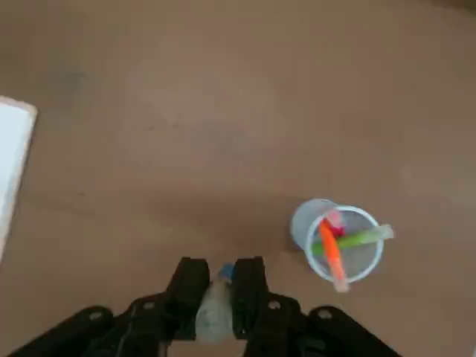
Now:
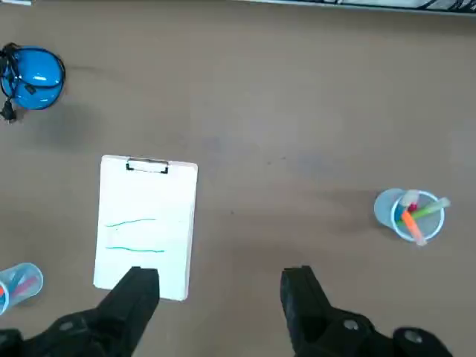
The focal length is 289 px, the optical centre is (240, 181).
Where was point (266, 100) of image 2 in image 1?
[164, 33]
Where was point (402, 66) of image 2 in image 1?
[365, 30]
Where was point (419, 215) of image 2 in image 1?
[348, 243]
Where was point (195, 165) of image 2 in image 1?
[34, 110]
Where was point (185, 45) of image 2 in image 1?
out of view
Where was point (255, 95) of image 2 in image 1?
[149, 21]
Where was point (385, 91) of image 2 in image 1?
[336, 59]
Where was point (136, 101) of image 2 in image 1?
out of view
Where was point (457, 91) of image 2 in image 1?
[426, 83]
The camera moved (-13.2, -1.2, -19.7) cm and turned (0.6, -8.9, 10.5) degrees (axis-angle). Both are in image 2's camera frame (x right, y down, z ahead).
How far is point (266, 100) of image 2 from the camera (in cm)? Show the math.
Match in image 1: (164, 33)
Lens distortion: small
With the camera's turn undone = (164, 33) rotated by (-0.6, 8.9, -10.5) degrees = (186, 53)
Shift in x = 186 − 266 = -80 px
Pixels from centre = 186 − 240 = -54 px
Depth = (focal length × move right − pixels from centre × move ahead) ÷ shift = (289 × (-13.2) − (-54) × (-19.7)) ÷ (-80) = (-3814.8 − 1063.8) ÷ (-80) = -4878.6 ÷ (-80) = 61.0 cm
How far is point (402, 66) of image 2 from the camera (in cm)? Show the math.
Match in image 1: (365, 30)
Lens distortion: small
With the camera's turn undone = (365, 30) rotated by (-0.6, 8.9, -10.5) degrees = (389, -3)
Shift in y = -3 − 66 = -69 px
Pixels from centre = -3 − 181 = -184 px
Depth = (focal length × move down − pixels from centre × move ahead) ÷ shift = (289 × (-1.2) − (-184) × (-19.7)) ÷ (-69) = (-346.8 − 3624.8) ÷ (-69) = -3971.6 ÷ (-69) = 57.6 cm
